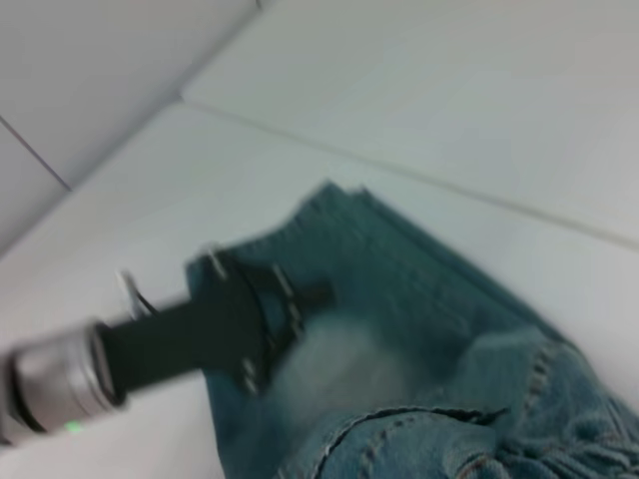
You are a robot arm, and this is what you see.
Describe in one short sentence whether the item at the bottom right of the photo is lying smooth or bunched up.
It is bunched up and wrinkled.

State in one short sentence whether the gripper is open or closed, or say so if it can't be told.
The gripper is too blurry to tell for sure whether it is open or closed.

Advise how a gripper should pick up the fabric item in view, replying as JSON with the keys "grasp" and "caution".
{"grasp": "pinch a raised fold or thick seam and lift slowly", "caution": "the cloth is soft and will change shape as it is lifted"}

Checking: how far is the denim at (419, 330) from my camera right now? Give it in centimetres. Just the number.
46.5

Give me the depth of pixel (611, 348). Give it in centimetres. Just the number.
39.9

